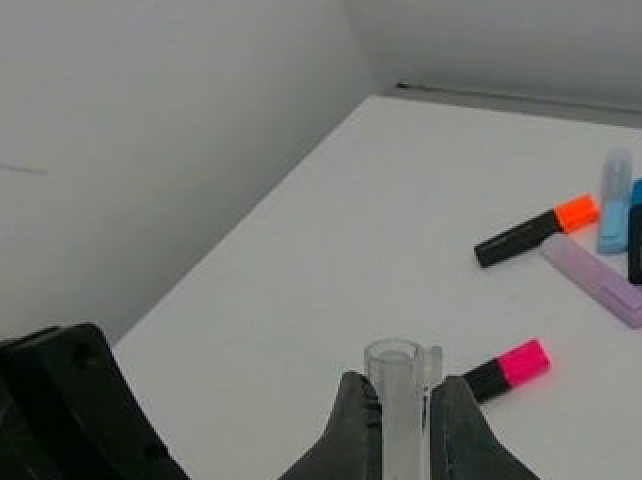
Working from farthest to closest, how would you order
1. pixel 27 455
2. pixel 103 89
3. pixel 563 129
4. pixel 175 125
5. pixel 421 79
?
pixel 421 79
pixel 175 125
pixel 103 89
pixel 563 129
pixel 27 455

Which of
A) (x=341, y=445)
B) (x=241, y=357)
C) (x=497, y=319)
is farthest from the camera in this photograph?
(x=241, y=357)

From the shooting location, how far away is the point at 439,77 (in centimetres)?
95.7

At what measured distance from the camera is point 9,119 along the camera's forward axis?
77.4 centimetres

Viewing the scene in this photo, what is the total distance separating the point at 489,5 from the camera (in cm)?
82.5

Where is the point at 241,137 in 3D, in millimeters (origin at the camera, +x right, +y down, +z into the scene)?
(-90, -119, 941)

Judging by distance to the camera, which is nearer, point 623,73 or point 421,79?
point 623,73

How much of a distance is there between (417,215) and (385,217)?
0.114 feet

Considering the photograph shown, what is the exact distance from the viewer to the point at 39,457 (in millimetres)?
185

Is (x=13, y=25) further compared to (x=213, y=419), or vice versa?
(x=13, y=25)

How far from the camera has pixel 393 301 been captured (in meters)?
0.657

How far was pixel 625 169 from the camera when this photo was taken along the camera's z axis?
642mm

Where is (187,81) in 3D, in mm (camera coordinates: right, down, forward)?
(-142, -171, 883)

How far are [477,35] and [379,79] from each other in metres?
0.201

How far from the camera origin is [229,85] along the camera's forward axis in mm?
917

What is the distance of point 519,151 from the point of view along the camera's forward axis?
29.02 inches

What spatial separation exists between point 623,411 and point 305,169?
1.583 feet

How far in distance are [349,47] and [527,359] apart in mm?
597

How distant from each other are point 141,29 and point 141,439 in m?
0.697

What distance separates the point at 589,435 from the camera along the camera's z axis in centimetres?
48.3

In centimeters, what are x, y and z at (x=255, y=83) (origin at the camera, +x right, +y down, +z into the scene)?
(-7.3, -18.1, 93.9)

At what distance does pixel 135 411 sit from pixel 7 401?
35mm

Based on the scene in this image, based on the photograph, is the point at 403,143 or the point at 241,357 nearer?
the point at 241,357
